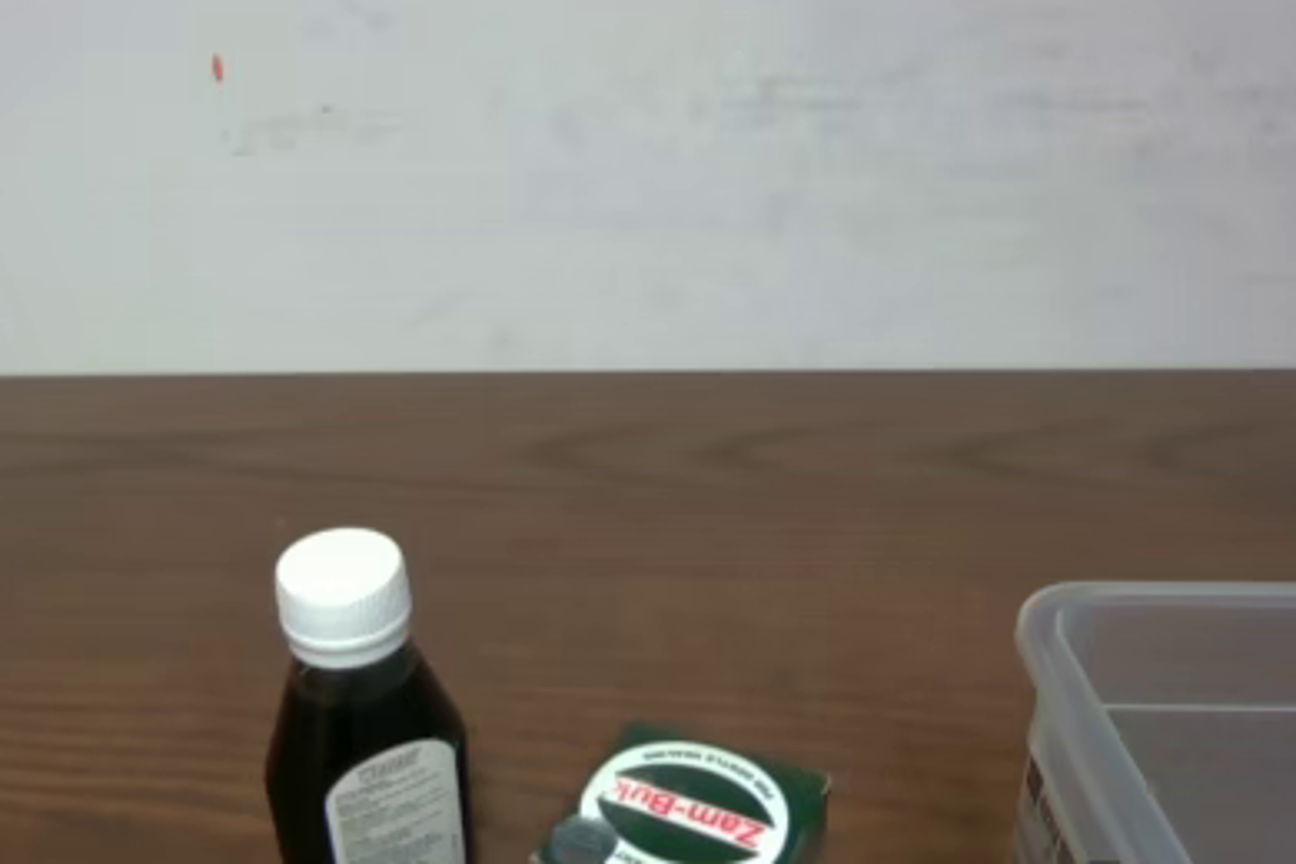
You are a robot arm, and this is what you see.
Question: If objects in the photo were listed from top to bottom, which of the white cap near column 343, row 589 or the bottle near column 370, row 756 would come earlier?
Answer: the white cap

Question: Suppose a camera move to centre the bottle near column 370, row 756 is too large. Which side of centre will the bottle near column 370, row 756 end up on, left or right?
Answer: right

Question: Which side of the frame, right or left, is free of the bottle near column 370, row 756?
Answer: right

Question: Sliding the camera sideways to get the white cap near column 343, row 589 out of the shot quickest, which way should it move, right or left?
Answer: right

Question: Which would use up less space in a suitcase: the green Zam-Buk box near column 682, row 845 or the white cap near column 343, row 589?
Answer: the white cap

